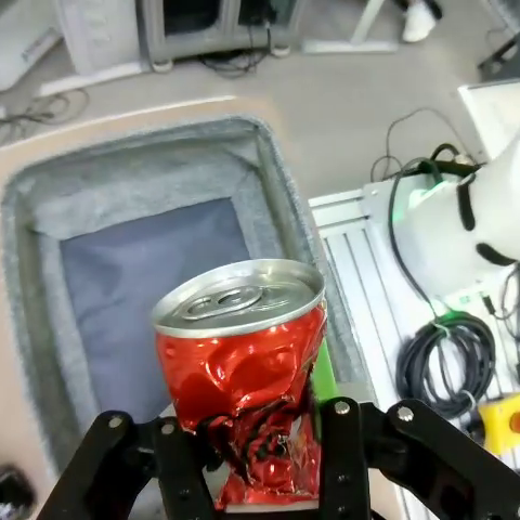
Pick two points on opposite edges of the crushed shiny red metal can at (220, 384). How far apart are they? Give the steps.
Actual size ~ 4.4 cm
Endpoints: (168, 388), (310, 379)
Size in pixels = sqrt((310 - 168)**2 + (388 - 379)**2) = 142 px
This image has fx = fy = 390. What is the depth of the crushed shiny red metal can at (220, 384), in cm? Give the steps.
Distance from the camera = focal length * actual size / size in pixels = 390 * 4.4 / 142 = 12.1 cm
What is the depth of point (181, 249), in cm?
33.2
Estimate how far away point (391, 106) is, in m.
1.515
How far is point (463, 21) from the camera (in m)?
1.846
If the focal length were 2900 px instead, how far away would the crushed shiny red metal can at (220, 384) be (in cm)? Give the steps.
Distance from the camera = focal length * actual size / size in pixels = 2900 * 4.4 / 142 = 89.9 cm
